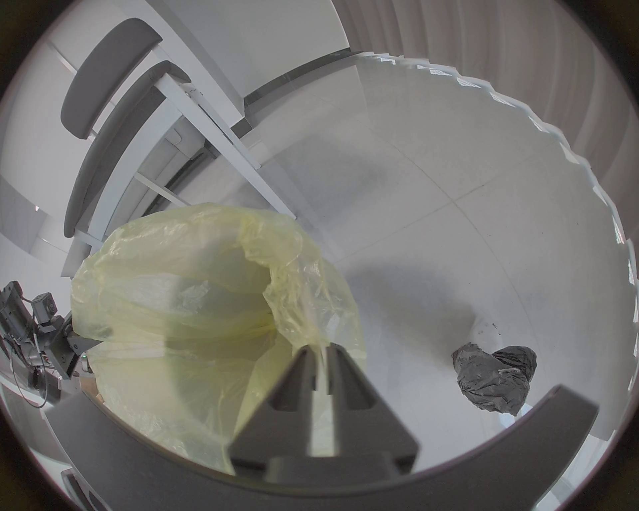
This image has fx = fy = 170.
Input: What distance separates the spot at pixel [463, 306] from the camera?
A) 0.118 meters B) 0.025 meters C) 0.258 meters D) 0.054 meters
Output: C
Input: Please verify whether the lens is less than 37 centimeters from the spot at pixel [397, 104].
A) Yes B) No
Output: B
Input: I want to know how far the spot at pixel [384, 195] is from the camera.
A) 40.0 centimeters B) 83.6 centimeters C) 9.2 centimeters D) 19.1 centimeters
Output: A
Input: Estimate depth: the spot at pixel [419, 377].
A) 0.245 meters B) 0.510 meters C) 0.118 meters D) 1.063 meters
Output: A
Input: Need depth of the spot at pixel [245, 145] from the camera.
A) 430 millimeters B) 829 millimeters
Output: B
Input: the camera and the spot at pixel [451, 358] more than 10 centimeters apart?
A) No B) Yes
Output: B
